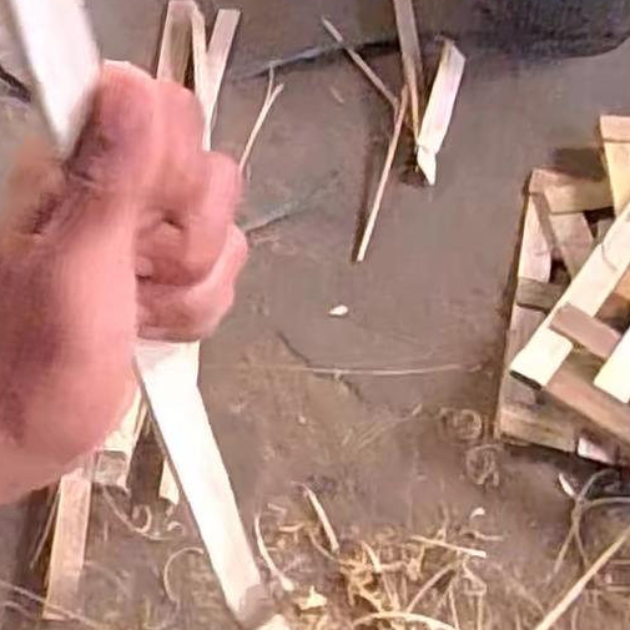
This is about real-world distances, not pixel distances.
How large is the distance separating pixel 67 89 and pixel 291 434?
1.297 feet

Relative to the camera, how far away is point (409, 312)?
2.096 ft

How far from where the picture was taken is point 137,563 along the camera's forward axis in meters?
0.556

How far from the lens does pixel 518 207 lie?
0.680m

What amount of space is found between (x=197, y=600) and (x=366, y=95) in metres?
0.399

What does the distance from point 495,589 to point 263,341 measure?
21.0 centimetres

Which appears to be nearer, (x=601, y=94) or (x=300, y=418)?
(x=300, y=418)

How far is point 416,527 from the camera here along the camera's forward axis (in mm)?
564

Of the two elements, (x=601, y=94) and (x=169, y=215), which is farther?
(x=601, y=94)

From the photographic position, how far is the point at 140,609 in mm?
542

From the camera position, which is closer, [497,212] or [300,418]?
[300,418]

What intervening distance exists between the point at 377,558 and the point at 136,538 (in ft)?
0.464

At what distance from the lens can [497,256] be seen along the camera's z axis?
2.160 feet

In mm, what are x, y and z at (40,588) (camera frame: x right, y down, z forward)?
(-154, 152, 538)

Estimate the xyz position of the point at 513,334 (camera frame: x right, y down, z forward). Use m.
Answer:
(0.131, 0.012, 0.625)

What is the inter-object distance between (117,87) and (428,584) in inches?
15.58

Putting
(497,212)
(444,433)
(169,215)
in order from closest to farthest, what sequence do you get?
(169,215) → (444,433) → (497,212)

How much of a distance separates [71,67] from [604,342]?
43.5cm

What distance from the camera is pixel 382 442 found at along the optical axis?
593 mm

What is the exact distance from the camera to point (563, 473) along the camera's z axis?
575mm

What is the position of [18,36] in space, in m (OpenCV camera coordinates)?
(-0.068, -0.064, 0.209)

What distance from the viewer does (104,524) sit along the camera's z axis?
566mm

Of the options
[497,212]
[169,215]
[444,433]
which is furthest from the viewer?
[497,212]
